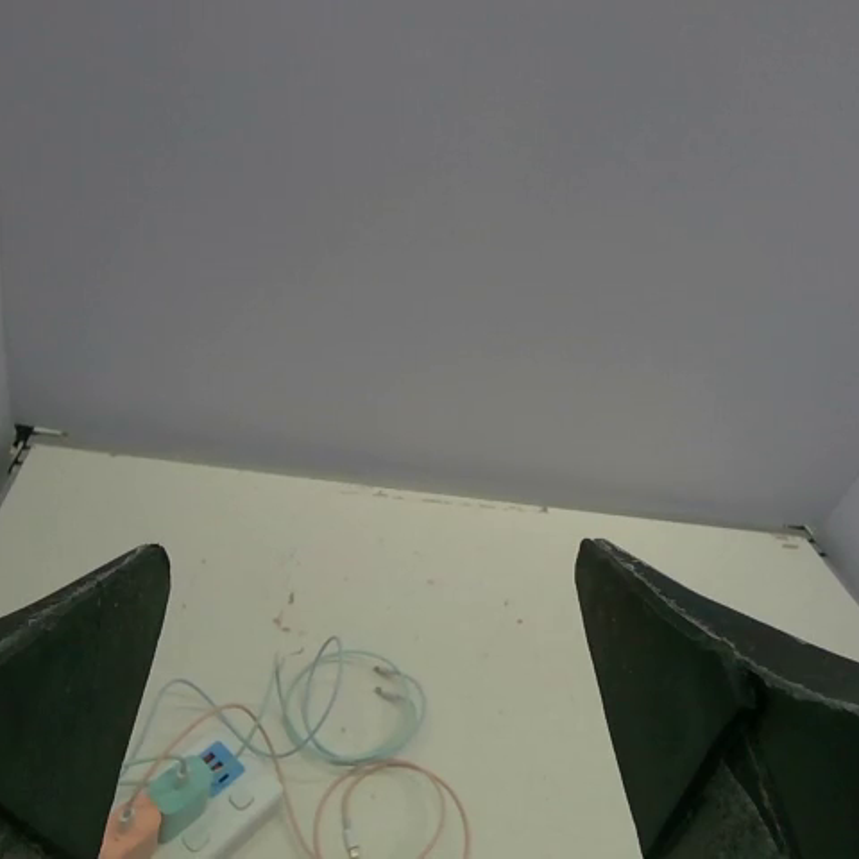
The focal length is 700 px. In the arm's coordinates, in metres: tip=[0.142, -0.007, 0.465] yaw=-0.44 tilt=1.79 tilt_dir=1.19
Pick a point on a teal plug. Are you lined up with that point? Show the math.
Teal plug: at (179, 800)
Spot straight below the gripper: below the image
Offset right in the image ≈ -0.053 m
Offset up in the image ≈ 0.133 m
Image right, in the arm's axes = (cos(yaw), sin(yaw)) = (cos(-0.44), sin(-0.44)) = (0.905, -0.426)
Image up, in the arm's axes = (-sin(yaw), cos(yaw)) = (0.426, 0.905)
Move = offset right · image right + offset up · image up = -0.053 · (0.905, -0.426) + 0.133 · (0.426, 0.905) = (0.009, 0.143) m
Target = tip + move = (0.142, -0.007) + (0.009, 0.143) = (0.151, 0.136) m
Length of the move = √(0.009² + 0.143²) = 0.143 m
Lined up (within 0.02 m)? 0.143 ≥ 0.02, so no
